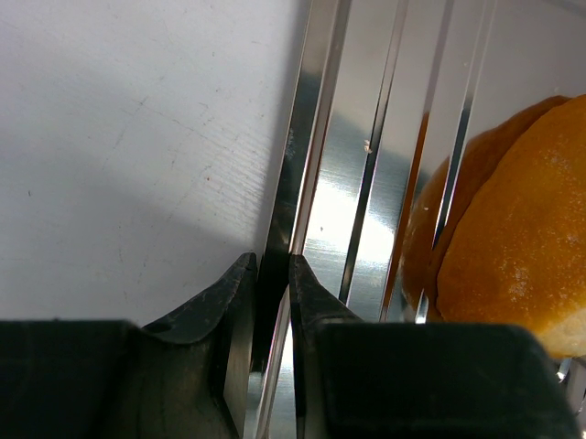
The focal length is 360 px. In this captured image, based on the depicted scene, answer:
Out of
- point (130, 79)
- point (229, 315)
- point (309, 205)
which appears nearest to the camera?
point (229, 315)

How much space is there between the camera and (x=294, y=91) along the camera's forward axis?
14.6cm

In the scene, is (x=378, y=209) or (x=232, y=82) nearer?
(x=232, y=82)

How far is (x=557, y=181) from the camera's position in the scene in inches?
5.73

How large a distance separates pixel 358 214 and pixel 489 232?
5.8 centimetres

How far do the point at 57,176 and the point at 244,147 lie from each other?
69mm

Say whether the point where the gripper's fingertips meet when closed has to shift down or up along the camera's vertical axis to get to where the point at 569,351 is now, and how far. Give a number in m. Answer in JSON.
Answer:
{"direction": "down", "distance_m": 0.037}

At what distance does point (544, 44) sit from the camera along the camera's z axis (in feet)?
0.555

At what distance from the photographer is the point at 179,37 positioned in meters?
0.133

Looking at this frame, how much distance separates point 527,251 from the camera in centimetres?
14.5

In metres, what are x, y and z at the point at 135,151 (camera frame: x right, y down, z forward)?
(-0.056, -0.027, 0.134)

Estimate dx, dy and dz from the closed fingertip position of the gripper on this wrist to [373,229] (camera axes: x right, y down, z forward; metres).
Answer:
(0.045, -0.014, 0.013)

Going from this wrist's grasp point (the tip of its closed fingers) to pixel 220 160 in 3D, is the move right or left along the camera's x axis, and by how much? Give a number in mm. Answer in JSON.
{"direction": "left", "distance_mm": 21}

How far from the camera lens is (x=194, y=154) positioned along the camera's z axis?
140 mm

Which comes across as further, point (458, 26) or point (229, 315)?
point (458, 26)

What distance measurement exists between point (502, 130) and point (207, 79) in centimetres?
13.9

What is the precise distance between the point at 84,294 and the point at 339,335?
0.437ft

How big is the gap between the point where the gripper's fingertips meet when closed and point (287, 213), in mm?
22

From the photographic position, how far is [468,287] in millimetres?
158

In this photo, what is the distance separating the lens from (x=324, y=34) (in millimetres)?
145

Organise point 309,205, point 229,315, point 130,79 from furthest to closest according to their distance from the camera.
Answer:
point 309,205 → point 130,79 → point 229,315

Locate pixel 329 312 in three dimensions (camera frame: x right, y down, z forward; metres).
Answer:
(0.010, 0.021, 0.086)

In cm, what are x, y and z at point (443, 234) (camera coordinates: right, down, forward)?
(7.6, 0.6, 17.2)

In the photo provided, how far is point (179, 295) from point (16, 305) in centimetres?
5.8

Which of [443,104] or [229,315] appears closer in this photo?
[229,315]

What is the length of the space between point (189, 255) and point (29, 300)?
0.060 meters

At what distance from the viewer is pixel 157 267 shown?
0.466 feet
